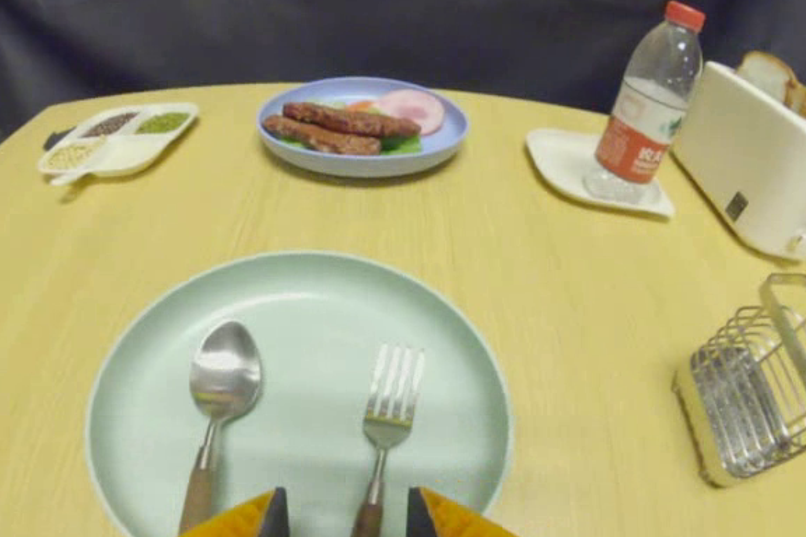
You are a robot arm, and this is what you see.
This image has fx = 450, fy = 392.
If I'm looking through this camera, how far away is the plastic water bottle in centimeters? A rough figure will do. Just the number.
25

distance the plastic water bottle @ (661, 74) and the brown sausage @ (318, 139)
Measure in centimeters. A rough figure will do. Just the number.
30

